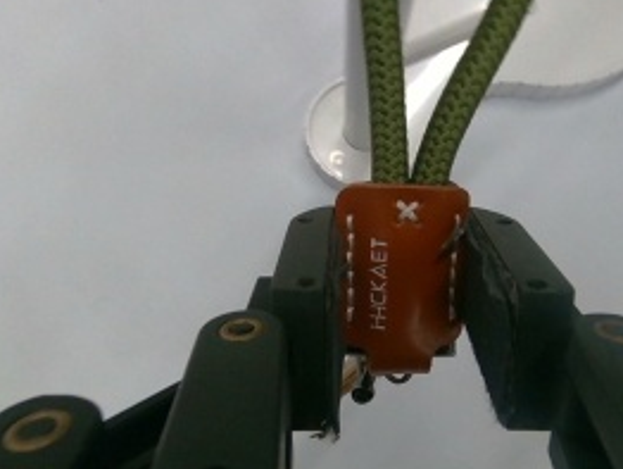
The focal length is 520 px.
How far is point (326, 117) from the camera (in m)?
0.257
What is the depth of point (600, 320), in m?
0.079
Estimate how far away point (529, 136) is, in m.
0.272
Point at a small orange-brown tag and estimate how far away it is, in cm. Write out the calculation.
Pixel: (400, 220)
Opposite edges: (401, 186), (401, 372)
Size in pixels = 372 − 186 = 186 px
Actual size ≈ 3.7 cm
Depth = focal length × actual size / size in pixels = 520 × 3.7 / 186 = 10.3 cm
